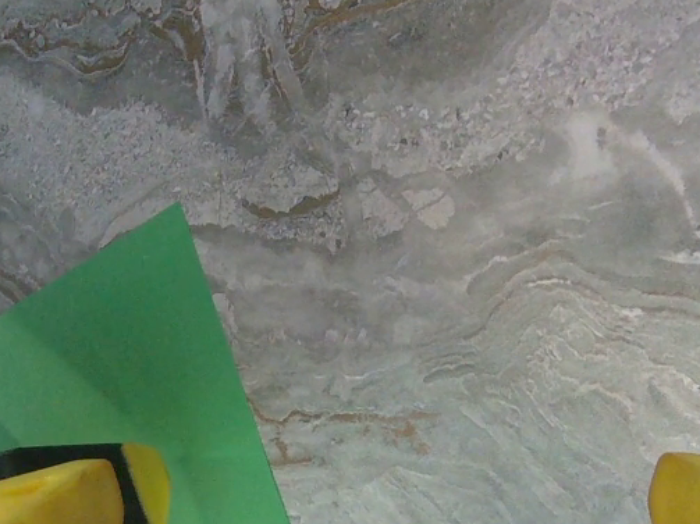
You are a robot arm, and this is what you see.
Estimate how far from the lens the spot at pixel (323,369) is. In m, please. Roughly 0.185 m.
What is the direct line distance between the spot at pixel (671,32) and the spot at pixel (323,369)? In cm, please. 14.0 cm or so.
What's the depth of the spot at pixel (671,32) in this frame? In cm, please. Roughly 13.0 cm from the viewpoint.
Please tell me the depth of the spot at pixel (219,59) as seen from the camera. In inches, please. 7.9 in from the camera.
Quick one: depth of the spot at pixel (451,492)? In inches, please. Roughly 6.5 in from the viewpoint.
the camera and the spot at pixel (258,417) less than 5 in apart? no
